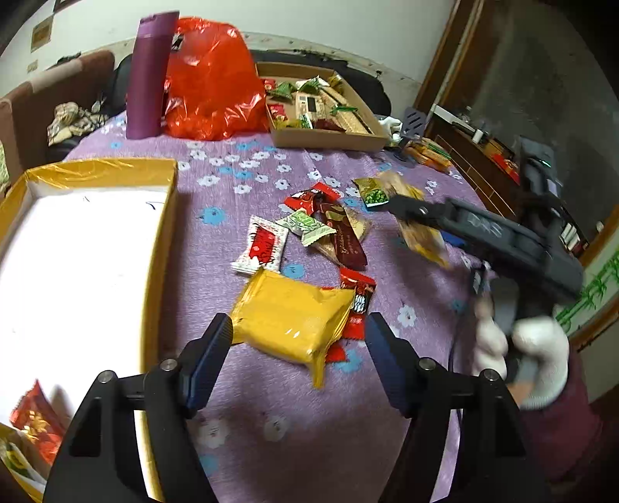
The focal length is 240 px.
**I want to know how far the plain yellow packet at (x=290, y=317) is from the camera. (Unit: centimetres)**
15.6 centimetres

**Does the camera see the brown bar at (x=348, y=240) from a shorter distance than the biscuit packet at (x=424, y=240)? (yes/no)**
No

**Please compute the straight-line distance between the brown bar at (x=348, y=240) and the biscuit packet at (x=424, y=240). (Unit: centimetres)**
7.4 centimetres

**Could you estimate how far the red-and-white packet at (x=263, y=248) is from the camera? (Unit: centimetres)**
20.2 centimetres

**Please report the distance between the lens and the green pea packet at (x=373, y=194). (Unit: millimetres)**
296 millimetres

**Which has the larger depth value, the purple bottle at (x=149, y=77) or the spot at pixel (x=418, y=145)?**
The spot at pixel (x=418, y=145)

